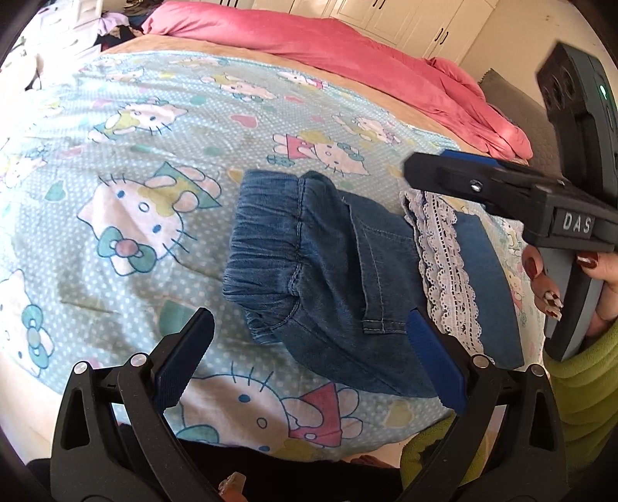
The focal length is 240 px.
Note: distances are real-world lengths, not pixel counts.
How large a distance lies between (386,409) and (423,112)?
0.897m

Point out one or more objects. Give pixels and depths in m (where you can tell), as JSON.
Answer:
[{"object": "white lace hem", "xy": [444, 270]}, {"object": "Hello Kitty sheet", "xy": [155, 155], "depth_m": 0.178}, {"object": "pink duvet", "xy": [348, 50], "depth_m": 0.539}]

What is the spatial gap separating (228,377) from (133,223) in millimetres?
122

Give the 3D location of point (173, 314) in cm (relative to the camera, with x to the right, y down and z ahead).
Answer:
(-7.9, 4.0, 11.9)

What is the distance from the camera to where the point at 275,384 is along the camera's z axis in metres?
0.121

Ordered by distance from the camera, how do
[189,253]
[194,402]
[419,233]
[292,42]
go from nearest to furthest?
[194,402]
[189,253]
[419,233]
[292,42]

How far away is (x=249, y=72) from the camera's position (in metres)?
0.358

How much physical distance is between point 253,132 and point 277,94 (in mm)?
140

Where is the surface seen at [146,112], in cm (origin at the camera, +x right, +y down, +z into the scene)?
(-20.0, -16.5, 20.8)

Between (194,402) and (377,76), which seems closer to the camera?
(194,402)

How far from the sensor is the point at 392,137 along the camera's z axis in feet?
1.254

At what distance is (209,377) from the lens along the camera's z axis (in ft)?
0.362

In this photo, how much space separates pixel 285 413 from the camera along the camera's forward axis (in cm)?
11.5

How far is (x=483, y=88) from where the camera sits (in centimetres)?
130.9

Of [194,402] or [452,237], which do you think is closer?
[194,402]

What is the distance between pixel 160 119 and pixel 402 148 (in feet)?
1.237

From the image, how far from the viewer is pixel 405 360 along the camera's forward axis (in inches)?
4.67

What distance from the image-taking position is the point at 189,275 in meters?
0.134
